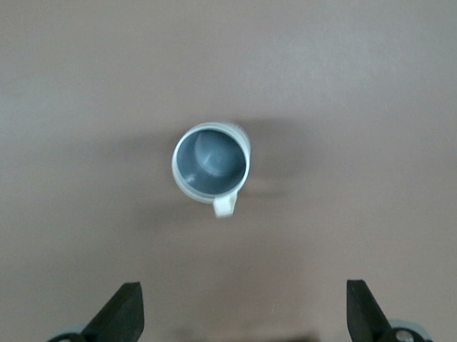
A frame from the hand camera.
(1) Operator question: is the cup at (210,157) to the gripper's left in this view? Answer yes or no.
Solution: Yes
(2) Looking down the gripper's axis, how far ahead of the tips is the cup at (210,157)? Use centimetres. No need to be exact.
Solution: About 29 cm
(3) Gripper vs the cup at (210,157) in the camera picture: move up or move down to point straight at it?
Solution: Up
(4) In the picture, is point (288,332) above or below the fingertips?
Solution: Below
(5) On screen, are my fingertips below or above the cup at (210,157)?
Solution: Below
